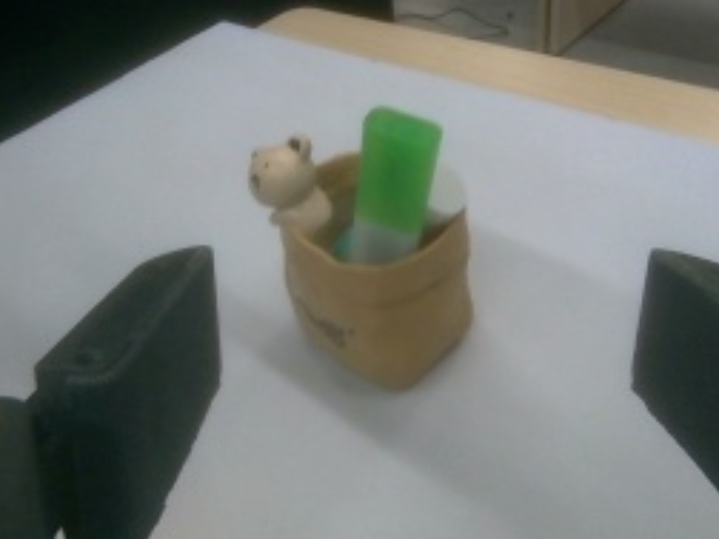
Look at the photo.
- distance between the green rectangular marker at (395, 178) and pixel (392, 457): 11.8 centimeters
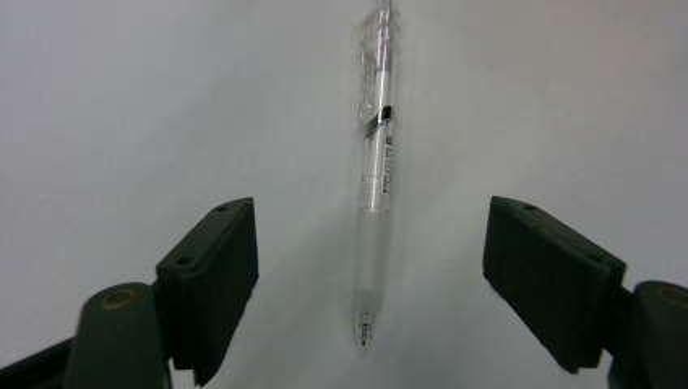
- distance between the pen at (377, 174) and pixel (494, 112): 5.9 centimeters
